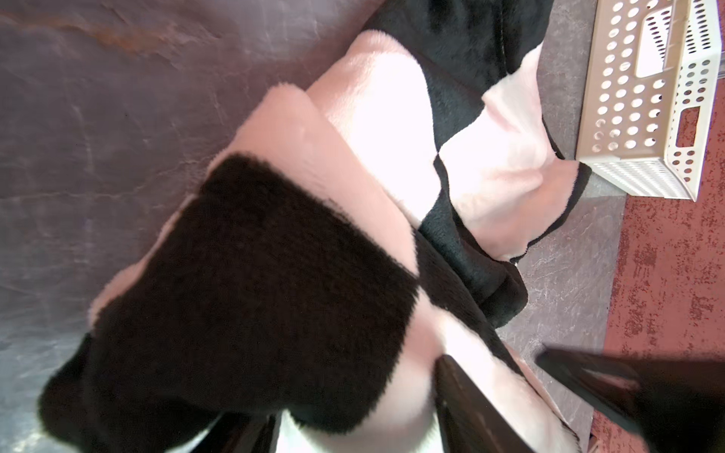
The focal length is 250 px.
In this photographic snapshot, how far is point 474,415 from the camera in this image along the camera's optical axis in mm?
65

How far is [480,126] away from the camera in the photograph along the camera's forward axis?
18.1 centimetres

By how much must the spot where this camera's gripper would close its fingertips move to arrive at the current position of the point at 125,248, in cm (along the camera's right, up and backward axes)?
(-9.4, 4.1, -0.5)

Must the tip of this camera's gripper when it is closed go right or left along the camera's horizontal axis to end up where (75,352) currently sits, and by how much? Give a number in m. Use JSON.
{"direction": "left", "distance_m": 0.106}

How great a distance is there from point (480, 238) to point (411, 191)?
116 mm

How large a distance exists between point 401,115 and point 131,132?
113 millimetres

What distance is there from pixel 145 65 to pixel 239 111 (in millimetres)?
35

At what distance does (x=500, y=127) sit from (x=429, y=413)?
190mm

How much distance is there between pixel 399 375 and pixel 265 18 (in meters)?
0.153

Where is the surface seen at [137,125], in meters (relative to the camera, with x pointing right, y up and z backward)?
(-0.088, 0.036, -0.100)

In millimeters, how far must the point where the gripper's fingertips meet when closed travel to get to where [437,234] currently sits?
77

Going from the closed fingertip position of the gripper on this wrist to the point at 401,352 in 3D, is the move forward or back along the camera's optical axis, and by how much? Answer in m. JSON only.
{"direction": "back", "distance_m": 0.017}

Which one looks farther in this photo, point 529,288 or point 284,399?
point 529,288

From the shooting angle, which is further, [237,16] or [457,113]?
[457,113]

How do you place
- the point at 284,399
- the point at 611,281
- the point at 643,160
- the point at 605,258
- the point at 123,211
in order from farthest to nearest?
the point at 611,281
the point at 605,258
the point at 643,160
the point at 123,211
the point at 284,399

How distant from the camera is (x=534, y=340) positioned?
328 millimetres

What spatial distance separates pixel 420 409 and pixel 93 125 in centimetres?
14.6

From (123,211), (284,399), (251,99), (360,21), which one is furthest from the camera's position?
(360,21)

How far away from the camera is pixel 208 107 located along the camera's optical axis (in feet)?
0.367

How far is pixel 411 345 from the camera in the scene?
3.19 inches

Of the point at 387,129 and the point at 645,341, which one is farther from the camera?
the point at 645,341

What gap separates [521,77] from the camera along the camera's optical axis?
0.191m

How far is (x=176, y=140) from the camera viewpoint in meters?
0.107

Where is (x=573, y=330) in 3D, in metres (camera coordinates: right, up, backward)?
(0.344, -0.159, -0.408)

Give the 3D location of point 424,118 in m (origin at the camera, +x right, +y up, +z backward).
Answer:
(0.034, 0.053, -0.135)

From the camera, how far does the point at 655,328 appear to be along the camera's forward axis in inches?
20.08

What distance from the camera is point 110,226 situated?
9.8cm
